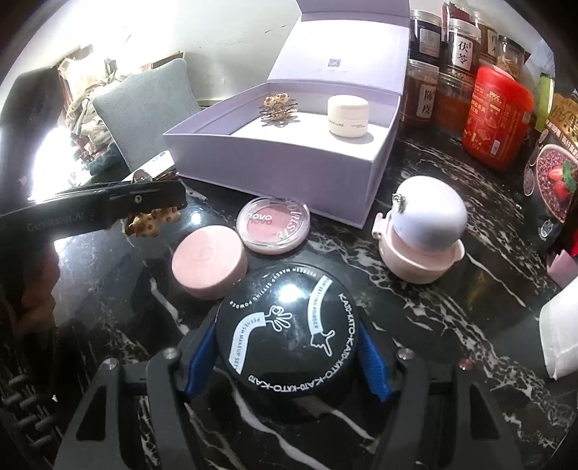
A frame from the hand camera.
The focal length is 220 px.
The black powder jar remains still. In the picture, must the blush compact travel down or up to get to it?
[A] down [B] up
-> A
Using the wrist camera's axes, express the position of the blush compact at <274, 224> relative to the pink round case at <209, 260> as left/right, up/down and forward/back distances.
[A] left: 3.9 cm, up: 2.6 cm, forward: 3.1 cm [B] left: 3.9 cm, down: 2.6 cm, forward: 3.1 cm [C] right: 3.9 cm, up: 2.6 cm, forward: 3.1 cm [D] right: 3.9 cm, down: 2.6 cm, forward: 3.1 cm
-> C
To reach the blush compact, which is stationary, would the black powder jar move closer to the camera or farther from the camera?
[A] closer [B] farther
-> B
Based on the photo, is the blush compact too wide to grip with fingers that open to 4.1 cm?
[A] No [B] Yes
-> B
